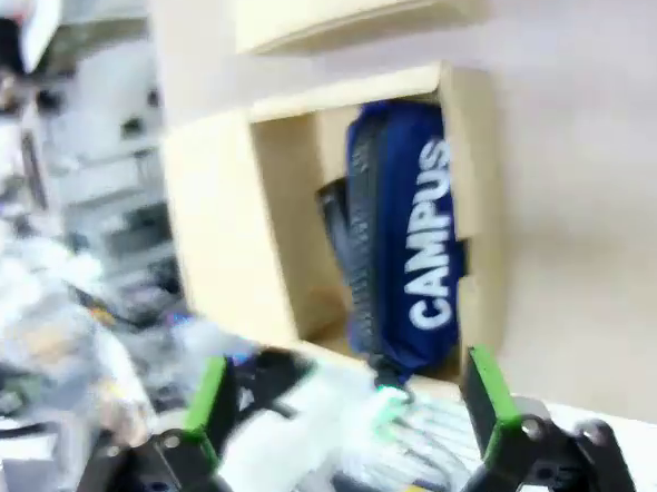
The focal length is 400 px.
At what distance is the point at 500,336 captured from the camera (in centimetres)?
33.2

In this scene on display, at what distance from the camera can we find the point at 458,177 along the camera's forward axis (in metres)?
0.239

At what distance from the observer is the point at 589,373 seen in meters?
0.286

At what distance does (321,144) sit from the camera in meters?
0.398

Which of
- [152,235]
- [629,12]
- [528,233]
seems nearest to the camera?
[629,12]

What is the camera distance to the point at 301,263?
0.405 metres

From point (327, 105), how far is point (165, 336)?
221.4cm

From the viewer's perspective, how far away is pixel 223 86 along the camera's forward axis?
46.9 cm

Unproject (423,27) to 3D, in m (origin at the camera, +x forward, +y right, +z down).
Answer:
(0.268, 0.071, -0.163)

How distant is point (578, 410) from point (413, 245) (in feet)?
0.725

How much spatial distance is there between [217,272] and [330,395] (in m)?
0.278

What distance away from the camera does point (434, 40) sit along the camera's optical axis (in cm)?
28.7

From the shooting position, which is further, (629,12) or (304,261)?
(304,261)

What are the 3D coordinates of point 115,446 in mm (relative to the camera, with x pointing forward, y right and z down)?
(90, -58, 54)

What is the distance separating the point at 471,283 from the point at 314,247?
0.628 feet

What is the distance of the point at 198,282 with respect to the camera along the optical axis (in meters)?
0.489

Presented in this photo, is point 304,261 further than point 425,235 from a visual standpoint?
Yes

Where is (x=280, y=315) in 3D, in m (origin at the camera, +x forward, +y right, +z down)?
(0.402, -0.049, 0.070)

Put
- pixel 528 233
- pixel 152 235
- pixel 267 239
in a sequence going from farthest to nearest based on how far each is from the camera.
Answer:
pixel 152 235, pixel 267 239, pixel 528 233

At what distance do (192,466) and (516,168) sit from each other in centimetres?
28.7

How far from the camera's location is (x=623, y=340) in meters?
0.259

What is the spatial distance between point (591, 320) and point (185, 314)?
223.0 cm
